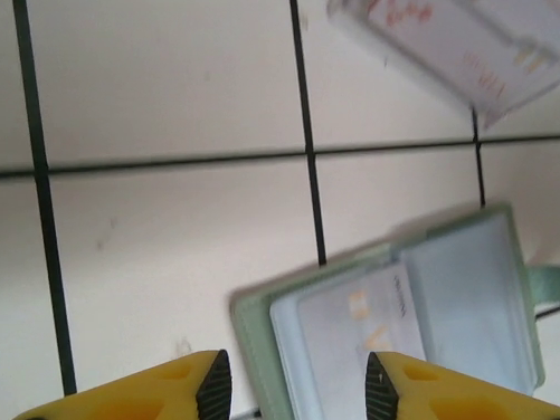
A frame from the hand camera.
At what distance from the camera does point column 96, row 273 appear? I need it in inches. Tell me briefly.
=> The camera is 5.9 inches from point column 96, row 273.
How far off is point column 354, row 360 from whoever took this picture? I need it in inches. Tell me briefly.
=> The camera is 7.2 inches from point column 354, row 360.
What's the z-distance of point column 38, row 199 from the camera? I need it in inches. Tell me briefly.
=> It's about 5.7 inches away.
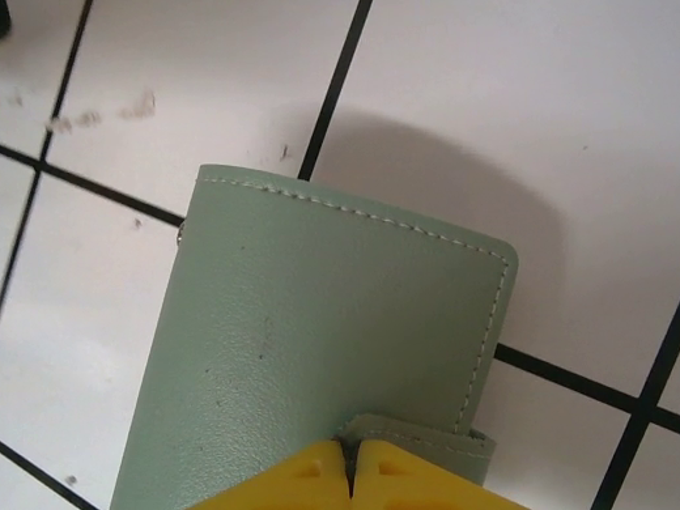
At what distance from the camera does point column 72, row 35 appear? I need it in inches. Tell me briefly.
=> The camera is 7.2 inches from point column 72, row 35.
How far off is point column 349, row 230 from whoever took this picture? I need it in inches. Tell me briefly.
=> The camera is 4.0 inches from point column 349, row 230.
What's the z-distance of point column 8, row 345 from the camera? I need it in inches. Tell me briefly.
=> It's about 7.2 inches away.
